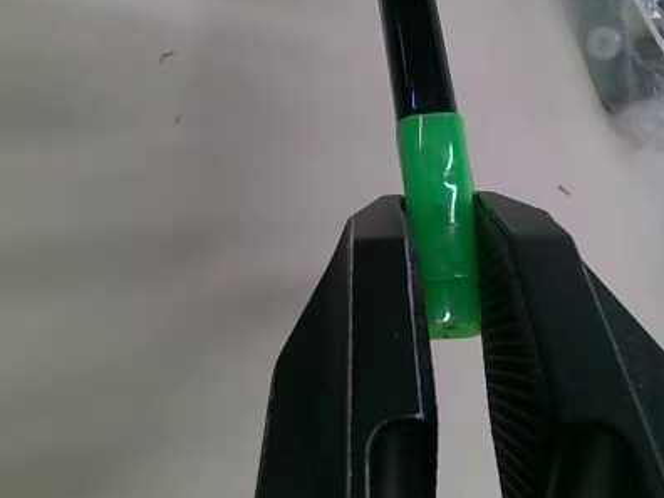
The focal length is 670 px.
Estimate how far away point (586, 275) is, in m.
0.07
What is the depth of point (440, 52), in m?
0.11
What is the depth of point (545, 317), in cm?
6.6
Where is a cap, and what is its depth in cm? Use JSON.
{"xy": [440, 218], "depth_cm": 9.6}
